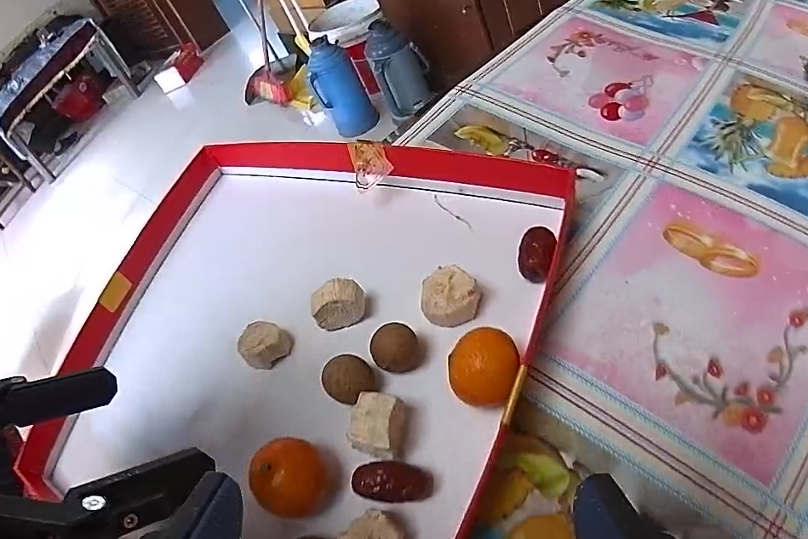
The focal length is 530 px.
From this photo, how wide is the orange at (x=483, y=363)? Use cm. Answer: 2.8
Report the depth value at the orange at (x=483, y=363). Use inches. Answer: 8.0
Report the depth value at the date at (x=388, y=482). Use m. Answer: 0.201
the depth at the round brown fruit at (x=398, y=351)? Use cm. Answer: 22.9
